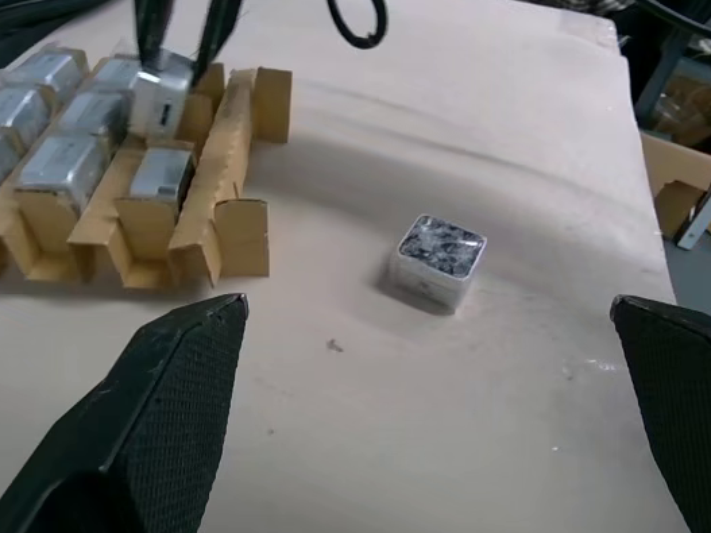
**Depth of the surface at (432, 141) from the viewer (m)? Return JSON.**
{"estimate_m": 0.393}

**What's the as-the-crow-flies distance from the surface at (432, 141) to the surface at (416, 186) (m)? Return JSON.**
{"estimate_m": 0.063}

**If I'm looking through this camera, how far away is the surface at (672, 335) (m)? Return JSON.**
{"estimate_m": 0.081}

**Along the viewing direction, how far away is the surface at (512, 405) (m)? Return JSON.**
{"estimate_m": 0.235}

